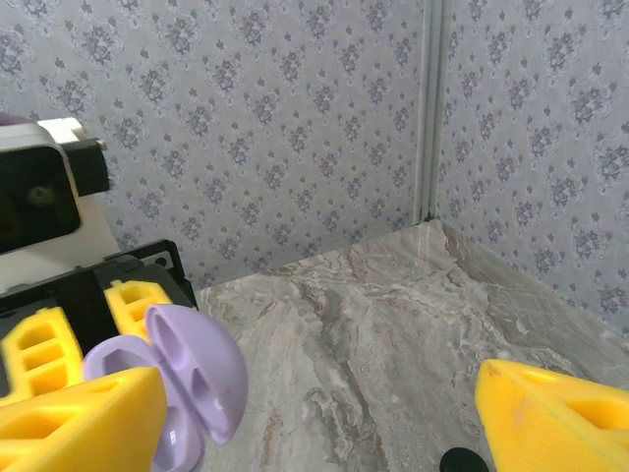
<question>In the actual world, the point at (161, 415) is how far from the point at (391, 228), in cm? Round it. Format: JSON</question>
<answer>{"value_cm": 87}</answer>
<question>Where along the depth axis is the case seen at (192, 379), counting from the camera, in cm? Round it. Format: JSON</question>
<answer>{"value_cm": 11}</answer>
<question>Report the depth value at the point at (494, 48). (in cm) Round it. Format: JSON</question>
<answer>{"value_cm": 64}</answer>
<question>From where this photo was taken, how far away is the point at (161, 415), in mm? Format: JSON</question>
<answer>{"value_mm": 94}</answer>
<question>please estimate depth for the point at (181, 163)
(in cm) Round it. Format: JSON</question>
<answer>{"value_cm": 67}</answer>
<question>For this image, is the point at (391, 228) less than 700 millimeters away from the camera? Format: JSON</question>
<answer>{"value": false}</answer>
